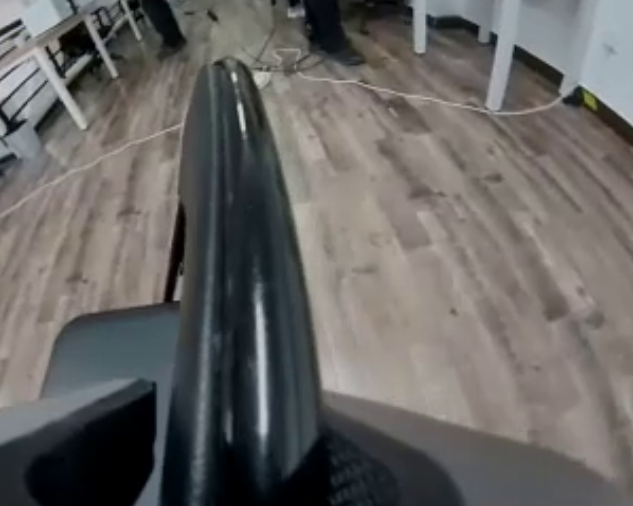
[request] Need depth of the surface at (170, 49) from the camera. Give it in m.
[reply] 2.797 meters, roughly.
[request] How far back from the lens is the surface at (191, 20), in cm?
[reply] Depth: 359.3 centimeters.
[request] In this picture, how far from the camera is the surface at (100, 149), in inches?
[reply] It's about 66.1 inches away.
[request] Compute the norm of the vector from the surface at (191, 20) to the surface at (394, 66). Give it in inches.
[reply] ~140.1 inches
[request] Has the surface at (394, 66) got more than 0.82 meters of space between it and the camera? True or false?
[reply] true
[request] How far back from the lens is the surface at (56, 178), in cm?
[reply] About 155.1 centimeters.
